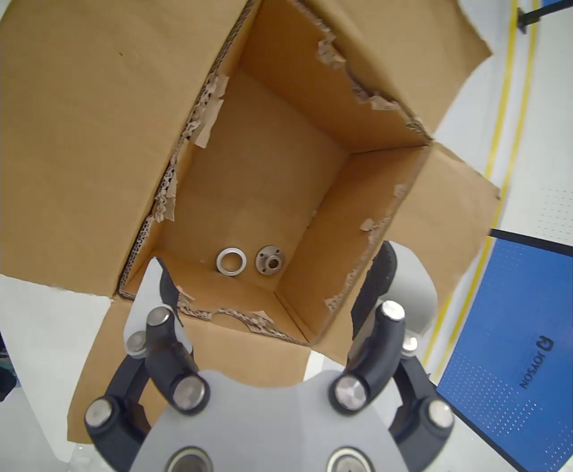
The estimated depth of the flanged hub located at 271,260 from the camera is 0.382 m.
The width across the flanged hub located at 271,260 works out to 0.047 m.
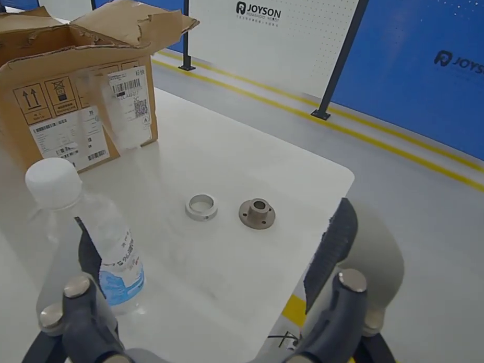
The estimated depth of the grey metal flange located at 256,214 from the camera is 0.362 m.
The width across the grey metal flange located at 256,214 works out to 0.054 m.
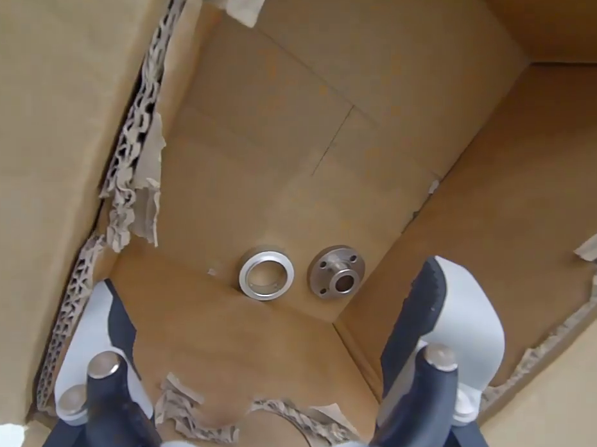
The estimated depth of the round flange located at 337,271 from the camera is 0.282 m.
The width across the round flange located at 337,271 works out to 0.056 m.
